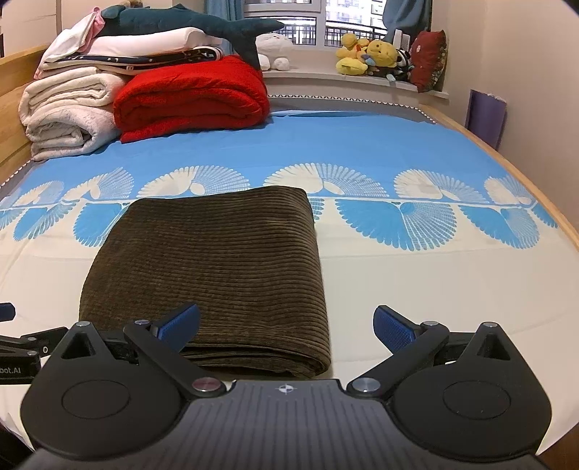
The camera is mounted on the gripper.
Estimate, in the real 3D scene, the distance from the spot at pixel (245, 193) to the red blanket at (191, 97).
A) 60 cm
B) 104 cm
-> A
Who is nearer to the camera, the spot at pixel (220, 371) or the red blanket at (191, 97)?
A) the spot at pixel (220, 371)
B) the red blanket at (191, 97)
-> A
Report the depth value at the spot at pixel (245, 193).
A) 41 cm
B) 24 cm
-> A
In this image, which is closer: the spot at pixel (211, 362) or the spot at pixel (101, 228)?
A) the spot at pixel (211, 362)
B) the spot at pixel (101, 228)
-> A
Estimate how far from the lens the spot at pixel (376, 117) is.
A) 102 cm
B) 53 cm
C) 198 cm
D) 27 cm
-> A
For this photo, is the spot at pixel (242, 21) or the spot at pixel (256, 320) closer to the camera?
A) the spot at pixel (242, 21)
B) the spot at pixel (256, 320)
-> B
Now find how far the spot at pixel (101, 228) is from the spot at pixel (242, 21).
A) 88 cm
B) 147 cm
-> A
